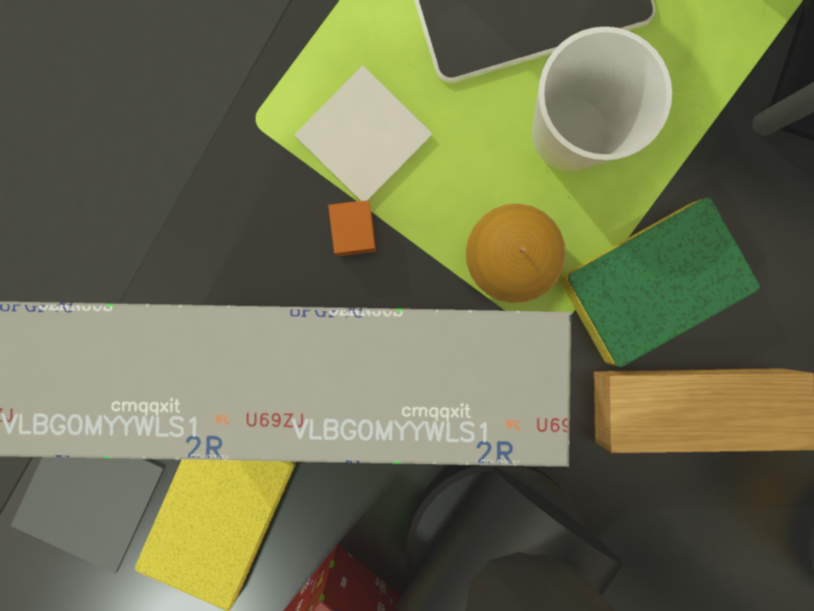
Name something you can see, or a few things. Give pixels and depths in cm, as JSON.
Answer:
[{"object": "sponge", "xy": [214, 526], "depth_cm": 59.1}, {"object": "tile", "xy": [88, 505], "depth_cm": 61.0}]

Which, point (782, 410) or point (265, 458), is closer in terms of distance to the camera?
point (265, 458)

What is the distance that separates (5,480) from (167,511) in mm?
1111

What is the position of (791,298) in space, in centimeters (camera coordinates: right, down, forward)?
(26.2, -0.5, 61.7)

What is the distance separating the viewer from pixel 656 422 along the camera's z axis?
56.8cm

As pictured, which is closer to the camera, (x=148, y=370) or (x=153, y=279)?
(x=148, y=370)

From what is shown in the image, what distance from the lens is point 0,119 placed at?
5.114 ft

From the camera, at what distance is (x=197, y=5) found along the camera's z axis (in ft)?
5.121

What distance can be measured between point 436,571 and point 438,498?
0.261 feet

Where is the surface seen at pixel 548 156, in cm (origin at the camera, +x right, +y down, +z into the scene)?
(9.1, -9.7, 58.6)

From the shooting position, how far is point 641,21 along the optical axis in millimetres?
609

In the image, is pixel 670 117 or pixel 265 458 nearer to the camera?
pixel 265 458

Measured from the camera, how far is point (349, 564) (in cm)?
59.2

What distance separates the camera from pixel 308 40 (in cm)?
61.9

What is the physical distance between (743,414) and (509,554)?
19.0cm

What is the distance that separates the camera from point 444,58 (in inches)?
23.97

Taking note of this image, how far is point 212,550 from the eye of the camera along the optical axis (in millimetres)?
590

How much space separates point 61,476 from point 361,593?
22.1 cm
